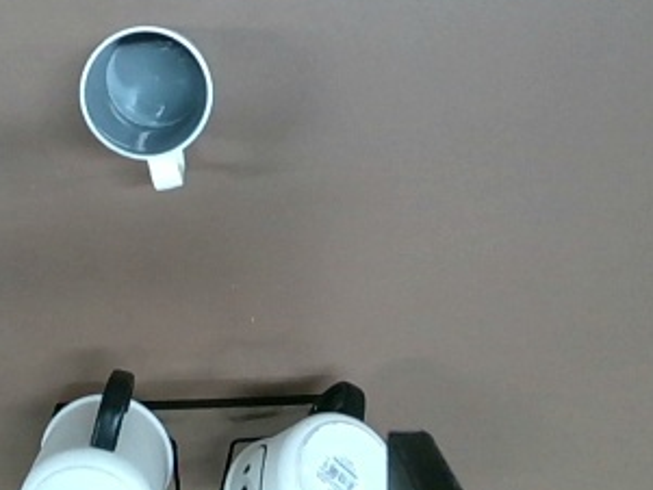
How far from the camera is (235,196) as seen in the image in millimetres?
617

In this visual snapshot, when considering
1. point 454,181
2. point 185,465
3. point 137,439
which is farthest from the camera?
point 185,465

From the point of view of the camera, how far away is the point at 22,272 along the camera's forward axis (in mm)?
615

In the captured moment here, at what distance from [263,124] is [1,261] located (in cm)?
22.3

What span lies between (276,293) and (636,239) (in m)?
0.268

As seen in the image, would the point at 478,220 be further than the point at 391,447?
Yes

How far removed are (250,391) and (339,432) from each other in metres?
0.135

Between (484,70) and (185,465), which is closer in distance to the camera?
(484,70)

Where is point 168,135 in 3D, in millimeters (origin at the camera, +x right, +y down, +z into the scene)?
(-109, -75, 566)

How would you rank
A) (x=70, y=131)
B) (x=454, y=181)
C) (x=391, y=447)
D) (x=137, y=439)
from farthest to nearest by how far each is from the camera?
(x=454, y=181) > (x=70, y=131) > (x=137, y=439) > (x=391, y=447)

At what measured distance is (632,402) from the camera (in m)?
0.698

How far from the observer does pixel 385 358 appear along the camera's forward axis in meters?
0.666

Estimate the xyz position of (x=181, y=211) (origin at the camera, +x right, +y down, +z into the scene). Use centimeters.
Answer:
(-10.8, -2.5, 61.6)

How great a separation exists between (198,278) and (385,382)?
0.164 meters

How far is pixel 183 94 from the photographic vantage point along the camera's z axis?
22.91 inches

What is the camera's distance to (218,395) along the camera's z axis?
661mm

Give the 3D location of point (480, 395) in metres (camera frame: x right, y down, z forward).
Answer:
(0.114, 0.113, 0.683)

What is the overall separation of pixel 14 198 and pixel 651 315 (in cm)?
48.4

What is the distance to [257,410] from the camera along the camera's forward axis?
667 millimetres

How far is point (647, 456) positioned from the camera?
2.340ft

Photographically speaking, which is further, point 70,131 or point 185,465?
point 185,465

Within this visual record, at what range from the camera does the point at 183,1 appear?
1.875 ft

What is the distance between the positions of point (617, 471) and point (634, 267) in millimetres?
165
